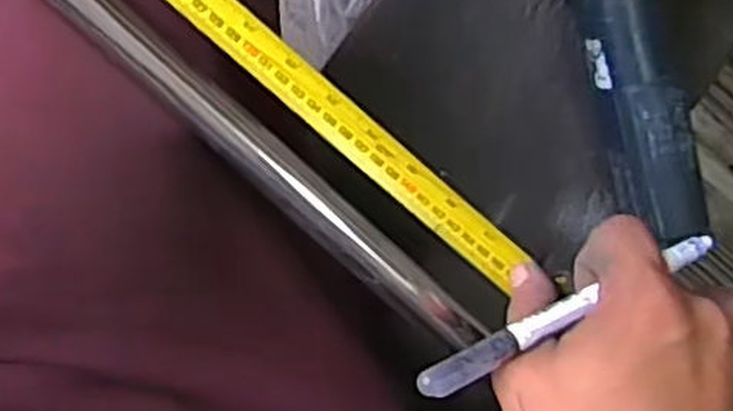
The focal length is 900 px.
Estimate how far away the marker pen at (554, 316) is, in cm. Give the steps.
Edge pixels: (419, 394), (712, 237)
Physical size across the line of sight ≈ 14.1 cm
Apparent size = sqrt((712 - 419)^2 + (394 - 237)^2) = 332 px
Depth = focal length * physical size / apparent size = 900 * 14.1 / 332 = 38.2 cm
